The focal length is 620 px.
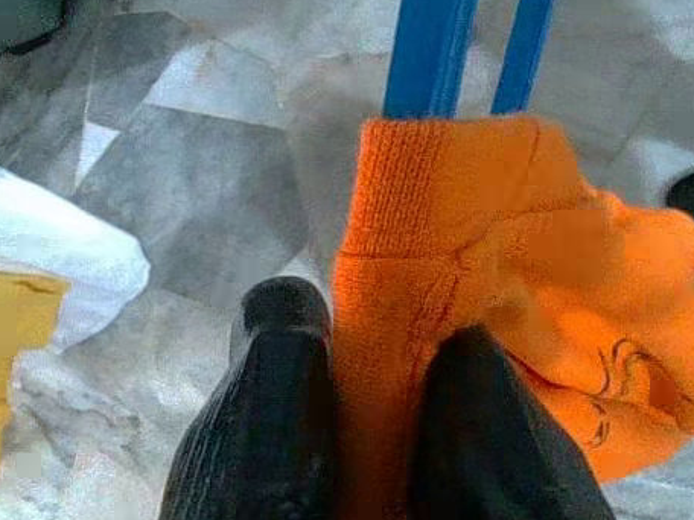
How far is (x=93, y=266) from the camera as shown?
3.020 feet

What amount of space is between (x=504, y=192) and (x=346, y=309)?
0.026 metres

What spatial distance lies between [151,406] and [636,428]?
936 mm

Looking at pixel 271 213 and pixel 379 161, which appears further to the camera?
pixel 271 213

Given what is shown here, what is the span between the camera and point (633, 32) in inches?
29.57

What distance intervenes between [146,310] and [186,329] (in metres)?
0.093

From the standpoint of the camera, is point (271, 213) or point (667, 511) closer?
point (667, 511)

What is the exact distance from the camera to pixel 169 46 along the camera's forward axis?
3.530ft

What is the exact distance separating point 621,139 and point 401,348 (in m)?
0.747

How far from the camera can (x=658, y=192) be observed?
70.4 cm

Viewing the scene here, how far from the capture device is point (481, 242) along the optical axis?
74 mm

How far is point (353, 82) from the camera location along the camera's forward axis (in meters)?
0.904

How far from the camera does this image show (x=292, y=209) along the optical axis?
0.910 meters

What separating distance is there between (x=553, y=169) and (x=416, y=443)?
0.143 ft

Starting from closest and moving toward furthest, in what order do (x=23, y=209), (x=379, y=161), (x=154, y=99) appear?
1. (x=379, y=161)
2. (x=23, y=209)
3. (x=154, y=99)

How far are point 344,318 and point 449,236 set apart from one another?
1.5 centimetres

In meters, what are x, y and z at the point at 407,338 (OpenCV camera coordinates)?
(0.007, 0.009, 0.069)

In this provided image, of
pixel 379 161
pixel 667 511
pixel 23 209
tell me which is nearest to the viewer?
pixel 379 161

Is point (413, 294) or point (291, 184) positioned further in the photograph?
point (291, 184)

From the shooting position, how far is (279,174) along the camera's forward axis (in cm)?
93.1

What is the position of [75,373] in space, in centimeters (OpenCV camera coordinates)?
(-48.2, 20.1, 104.9)

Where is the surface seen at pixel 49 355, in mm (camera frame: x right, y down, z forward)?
(-547, 174, 1085)

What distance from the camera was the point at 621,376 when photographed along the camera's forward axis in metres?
0.128
